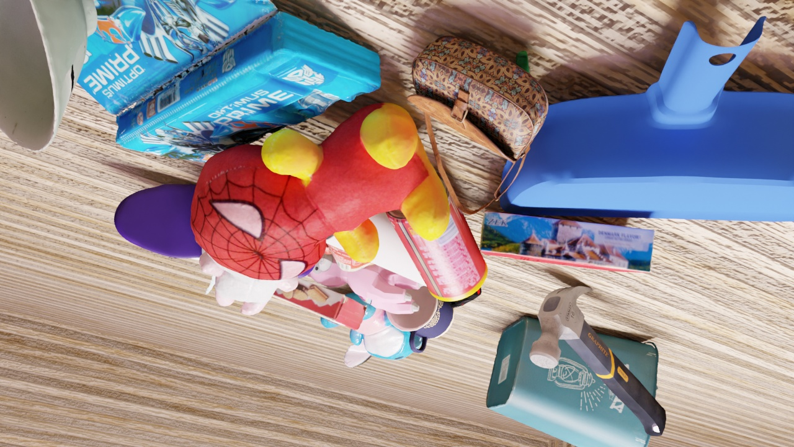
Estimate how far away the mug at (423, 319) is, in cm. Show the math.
Edge pixels: (409, 344), (453, 308)
Actual size ≈ 8.8 cm
Size in the image = √((453 − 409)² + (344 − 308)²) = 57 px
Focal length ≈ 570 px
Depth = focal length × actual size / size in the image = 570 × 8.8 / 57 = 88.0 cm
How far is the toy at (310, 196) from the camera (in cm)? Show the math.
Edge pixels: (191, 228), (431, 164)
Actual size ≈ 20.7 cm
Size in the image = √((431 − 191)² + (228 − 164)²) = 248 px
Depth = focal length × actual size / size in the image = 570 × 20.7 / 248 = 47.6 cm
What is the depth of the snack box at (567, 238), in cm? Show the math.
Edge pixels: (481, 232), (652, 253)
Actual size ≈ 16.7 cm
Size in the image = √((652 − 481)² + (253 − 232)²) = 172 px
Depth = focal length × actual size / size in the image = 570 × 16.7 / 172 = 55.3 cm
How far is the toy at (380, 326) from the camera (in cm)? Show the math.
Edge pixels: (349, 338), (427, 339)
Actual size ≈ 14.0 cm
Size in the image = √((427 − 349)² + (339 − 338)²) = 78 px
Depth = focal length × actual size / size in the image = 570 × 14.0 / 78 = 102.3 cm
